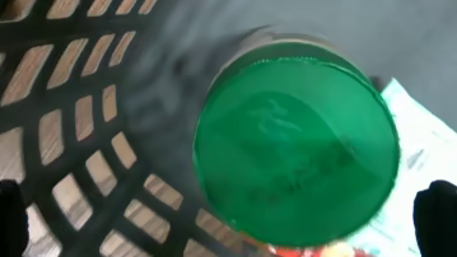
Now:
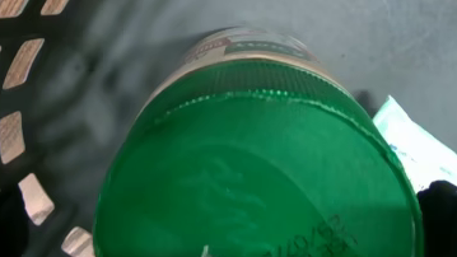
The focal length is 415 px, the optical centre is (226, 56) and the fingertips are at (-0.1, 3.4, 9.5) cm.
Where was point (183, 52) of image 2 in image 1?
[237, 43]
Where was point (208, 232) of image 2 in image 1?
[265, 147]
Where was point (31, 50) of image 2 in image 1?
[127, 39]
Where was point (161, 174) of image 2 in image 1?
[236, 109]
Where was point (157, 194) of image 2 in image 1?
[233, 121]
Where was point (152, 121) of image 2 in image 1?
[231, 75]
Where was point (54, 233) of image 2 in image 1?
[137, 176]
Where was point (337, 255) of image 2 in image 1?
[346, 162]
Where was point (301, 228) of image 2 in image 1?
[323, 144]
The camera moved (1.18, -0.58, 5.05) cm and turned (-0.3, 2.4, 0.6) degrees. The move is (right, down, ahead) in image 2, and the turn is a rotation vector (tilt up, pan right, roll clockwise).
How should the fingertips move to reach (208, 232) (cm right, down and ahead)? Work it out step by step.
In image 1: (265, 147)
Lens distortion: small
With the camera's turn undone = (265, 147) rotated by (0.3, -2.4, -0.6) degrees = (248, 144)
Parallax in y = 144 − 232 = -88 px
Pixels from centre = 144 − 56 = 88 px
Depth = (focal length × move down − pixels from centre × move ahead) ÷ parallax = (415 × (-0.58) − 88 × 5.05) ÷ (-88) = (-240.7 − 444.4) ÷ (-88) = -685.1 ÷ (-88) = 7.8 cm
Right of the camera = (x − centre x) × depth ÷ focal length = (208 − 226) × 7.8 ÷ 415 = -0.3 cm
Down from the camera = (y − centre y) × depth ÷ focal length = (232 − 56) × 7.8 ÷ 415 = 3.3 cm
From the fingertips = (right, down, depth) − fingertips = (-0.3, 3.3, 7.8) − (-0.1, 3.4, 9.5) = (-0.2, -0.1, -1.7) cm
Between the fingers? yes
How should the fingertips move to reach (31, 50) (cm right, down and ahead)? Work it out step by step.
In image 1: (127, 39)
Lens distortion: small
With the camera's turn undone = (127, 39) rotated by (0.3, -2.4, -0.6) degrees = (108, 38)
Parallax in x = 108 − 31 = 77 px
Pixels from centre = 108 − 226 = -118 px
Depth = (focal length × move right − pixels from centre × move ahead) ÷ parallax = (415 × 1.18 − (-118) × 5.05) ÷ 77 = (489.7 − (-595.9)) ÷ 77 = 1085.6 ÷ 77 = 14.1 cm
Right of the camera = (x − centre x) × depth ÷ focal length = (31 − 226) × 14.1 ÷ 415 = -6.6 cm
Down from the camera = (y − centre y) × depth ÷ focal length = (50 − 56) × 14.1 ÷ 415 = -0.2 cm
From the fingertips = (right, down, depth) − fingertips = (-6.6, -0.2, 14.1) − (-0.1, 3.4, 9.5) = (-6.5, -3.6, 4.6) cm
Between the fingers? no
